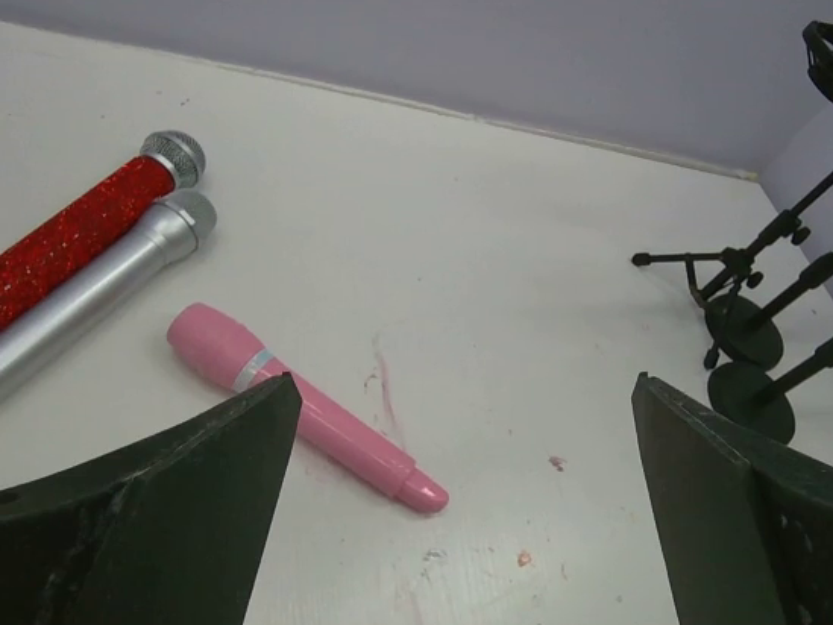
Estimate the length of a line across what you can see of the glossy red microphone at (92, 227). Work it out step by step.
True size ≈ 4.2 cm
Opposite edges: (73, 202), (107, 247)
Size in the image = sqrt((107 - 73)^2 + (247 - 202)^2) = 56 px
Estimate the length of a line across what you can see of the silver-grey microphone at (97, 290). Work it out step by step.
True size ≈ 3.3 cm
Opposite edges: (81, 270), (112, 309)
Size in the image = sqrt((112 - 81)^2 + (309 - 270)^2) = 50 px
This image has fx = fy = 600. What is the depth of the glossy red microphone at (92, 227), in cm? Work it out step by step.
Depth = focal length * true size / size in the image = 600 * 4.2 / 56 = 45.0 cm
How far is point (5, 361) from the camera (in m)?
0.368
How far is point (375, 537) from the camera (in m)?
0.424
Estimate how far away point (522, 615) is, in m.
0.434
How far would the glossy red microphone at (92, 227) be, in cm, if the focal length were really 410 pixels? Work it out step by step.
Depth = focal length * true size / size in the image = 410 * 4.2 / 56 = 30.8 cm
